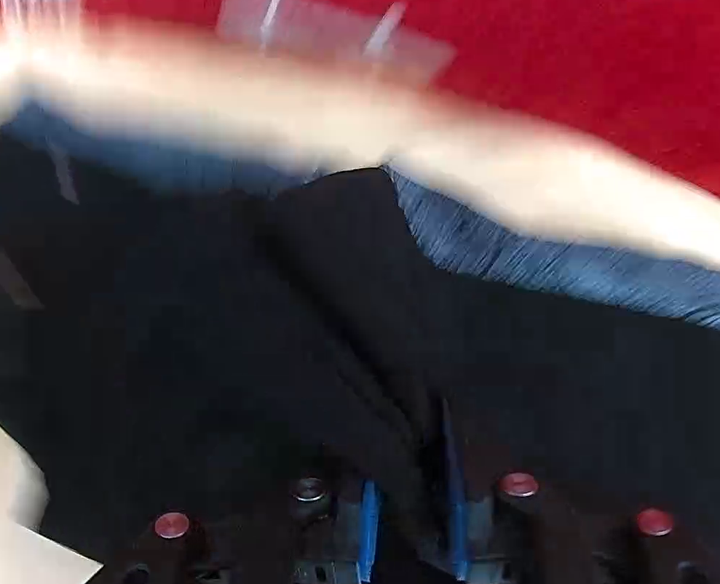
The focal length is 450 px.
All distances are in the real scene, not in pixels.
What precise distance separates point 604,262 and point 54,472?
0.25 m

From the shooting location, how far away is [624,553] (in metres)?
0.06

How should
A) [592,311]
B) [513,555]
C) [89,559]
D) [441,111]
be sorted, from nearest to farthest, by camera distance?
[513,555]
[89,559]
[592,311]
[441,111]

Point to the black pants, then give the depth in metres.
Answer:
[345, 302], 0.127 metres

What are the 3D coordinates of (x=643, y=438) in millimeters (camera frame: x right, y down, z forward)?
(112, 60, 146)

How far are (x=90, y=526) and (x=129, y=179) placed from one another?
16.6cm

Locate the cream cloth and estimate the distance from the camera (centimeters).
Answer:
(563, 179), 21.5 centimeters

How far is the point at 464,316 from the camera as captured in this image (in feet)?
0.55

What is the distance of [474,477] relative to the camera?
0.08m

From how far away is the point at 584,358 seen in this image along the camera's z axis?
0.16 m

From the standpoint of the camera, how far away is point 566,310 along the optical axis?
172 mm

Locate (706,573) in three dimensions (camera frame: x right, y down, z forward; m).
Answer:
(0.055, 0.047, 0.045)

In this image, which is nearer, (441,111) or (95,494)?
(95,494)

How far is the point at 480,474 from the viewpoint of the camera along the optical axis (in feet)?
0.27

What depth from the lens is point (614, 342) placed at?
0.17 metres

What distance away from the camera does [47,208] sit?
200mm

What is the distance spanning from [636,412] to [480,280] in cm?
8.7

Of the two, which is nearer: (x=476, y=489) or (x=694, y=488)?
(x=476, y=489)

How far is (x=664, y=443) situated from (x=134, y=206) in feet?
0.87

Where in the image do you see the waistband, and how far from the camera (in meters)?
(600, 273), 0.178 meters
